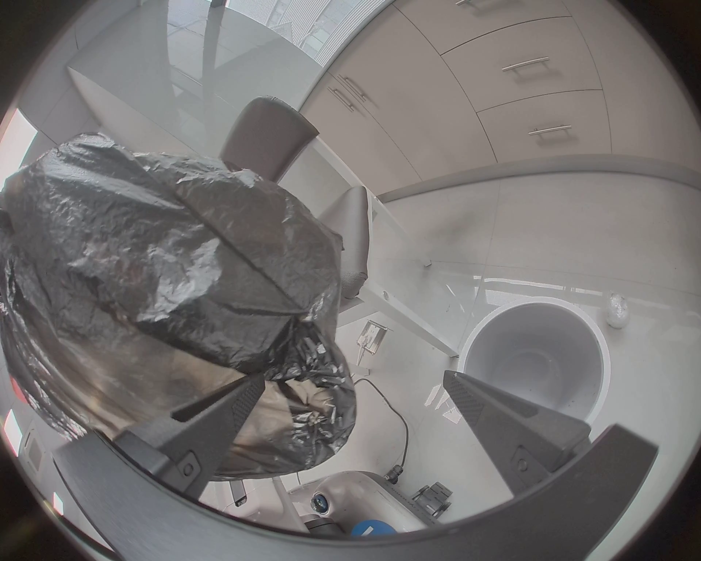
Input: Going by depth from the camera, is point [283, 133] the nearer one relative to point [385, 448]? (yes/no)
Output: Yes.
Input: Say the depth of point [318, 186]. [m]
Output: ~0.989 metres.
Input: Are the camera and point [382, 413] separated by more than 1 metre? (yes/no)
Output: No.
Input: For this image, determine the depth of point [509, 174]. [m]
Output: ~0.594 metres.
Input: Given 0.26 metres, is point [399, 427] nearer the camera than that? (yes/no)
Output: No.
